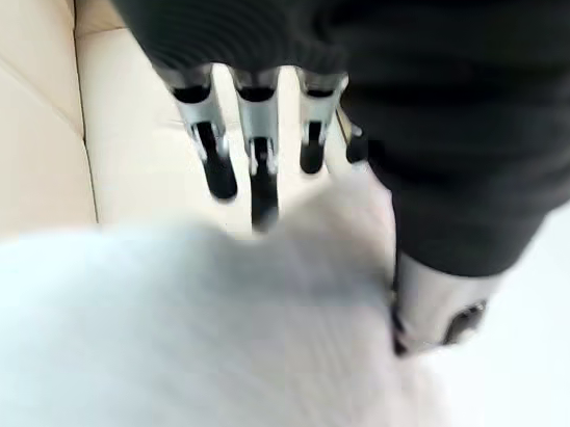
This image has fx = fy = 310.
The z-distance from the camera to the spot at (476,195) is 5.5 centimeters.
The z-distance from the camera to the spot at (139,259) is 12.8 centimeters.
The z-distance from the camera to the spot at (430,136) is 5.5 centimeters.
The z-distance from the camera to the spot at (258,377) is 10.4 centimeters.
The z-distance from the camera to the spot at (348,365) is 10.2 centimeters.
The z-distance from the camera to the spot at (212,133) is 13.5 centimeters.
